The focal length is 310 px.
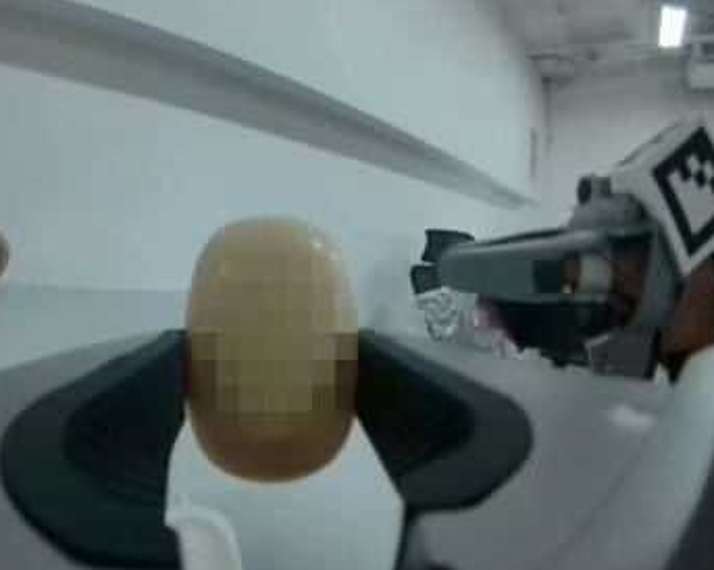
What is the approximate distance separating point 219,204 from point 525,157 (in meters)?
3.040

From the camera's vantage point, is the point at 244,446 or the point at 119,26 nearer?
the point at 244,446

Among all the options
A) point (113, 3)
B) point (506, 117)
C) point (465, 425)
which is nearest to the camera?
point (465, 425)

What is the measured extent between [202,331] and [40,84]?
86.3cm

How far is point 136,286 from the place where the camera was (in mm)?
768

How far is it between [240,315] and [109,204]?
2.720 ft

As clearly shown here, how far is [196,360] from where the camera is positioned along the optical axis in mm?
88

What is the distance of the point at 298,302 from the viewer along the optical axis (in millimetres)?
93

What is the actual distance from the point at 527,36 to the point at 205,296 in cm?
375.5

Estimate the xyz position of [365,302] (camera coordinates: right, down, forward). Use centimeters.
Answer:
(4.2, 8.7, 163.0)

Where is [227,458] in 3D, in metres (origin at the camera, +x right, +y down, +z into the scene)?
(-0.036, 0.056, 0.092)

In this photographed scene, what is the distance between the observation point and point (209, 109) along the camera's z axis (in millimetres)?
738

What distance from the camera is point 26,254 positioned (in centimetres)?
51.2

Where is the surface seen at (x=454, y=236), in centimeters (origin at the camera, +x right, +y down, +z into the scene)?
(48.6, -22.4, 159.3)

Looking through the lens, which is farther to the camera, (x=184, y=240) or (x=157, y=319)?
(x=184, y=240)

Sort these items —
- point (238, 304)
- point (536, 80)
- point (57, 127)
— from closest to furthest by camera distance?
point (238, 304) < point (57, 127) < point (536, 80)

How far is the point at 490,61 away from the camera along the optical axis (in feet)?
6.224

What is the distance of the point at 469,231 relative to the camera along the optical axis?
7.968ft

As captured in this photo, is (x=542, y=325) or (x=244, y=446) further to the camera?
(x=542, y=325)

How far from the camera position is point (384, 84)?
1.077m

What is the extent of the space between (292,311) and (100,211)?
83.9 cm

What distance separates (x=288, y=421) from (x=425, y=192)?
1.822 metres

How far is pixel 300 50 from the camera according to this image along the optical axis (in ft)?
2.482
